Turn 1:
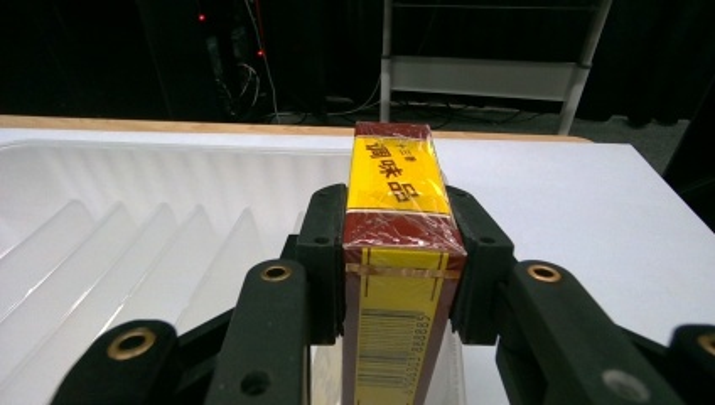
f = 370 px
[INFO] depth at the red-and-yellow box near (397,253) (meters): 0.08
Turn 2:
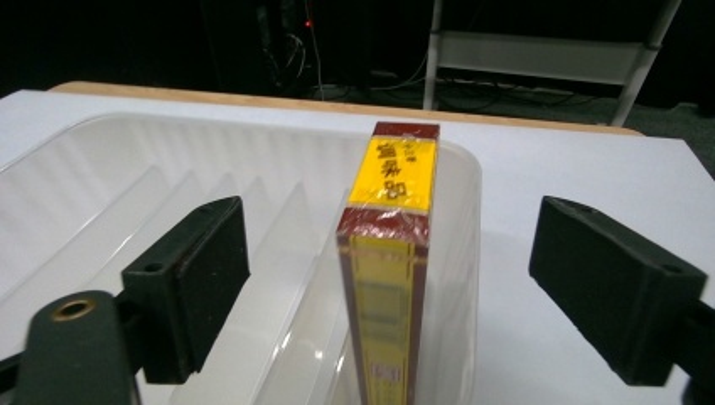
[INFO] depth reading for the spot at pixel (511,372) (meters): 0.19
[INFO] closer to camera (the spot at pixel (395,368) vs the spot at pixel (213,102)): spot at pixel (395,368)
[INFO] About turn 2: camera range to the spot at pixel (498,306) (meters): 0.22
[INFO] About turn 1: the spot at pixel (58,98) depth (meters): 1.21
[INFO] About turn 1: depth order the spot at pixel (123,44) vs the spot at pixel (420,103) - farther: spot at pixel (420,103)
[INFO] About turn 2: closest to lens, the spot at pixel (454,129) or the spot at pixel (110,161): spot at pixel (110,161)
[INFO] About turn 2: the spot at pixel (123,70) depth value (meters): 1.30
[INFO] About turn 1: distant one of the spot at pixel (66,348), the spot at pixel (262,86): spot at pixel (262,86)
